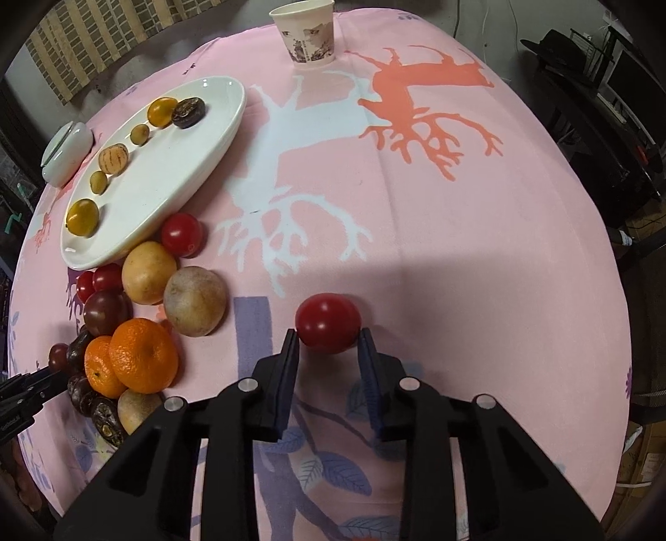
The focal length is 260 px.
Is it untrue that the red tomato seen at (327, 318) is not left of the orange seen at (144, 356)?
no
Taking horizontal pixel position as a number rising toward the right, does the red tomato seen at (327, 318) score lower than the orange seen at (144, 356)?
no
